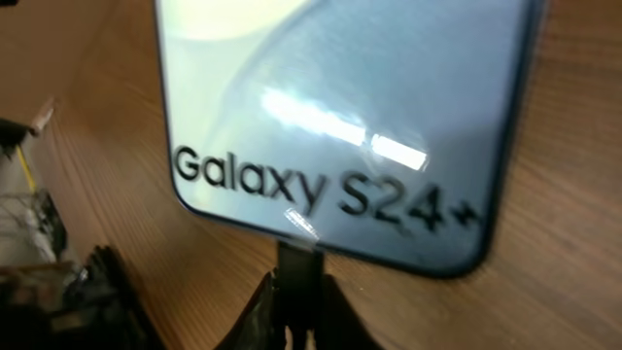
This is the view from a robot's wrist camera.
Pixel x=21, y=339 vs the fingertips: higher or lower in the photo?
Lower
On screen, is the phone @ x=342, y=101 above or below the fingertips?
Above
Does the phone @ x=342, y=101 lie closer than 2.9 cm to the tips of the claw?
No
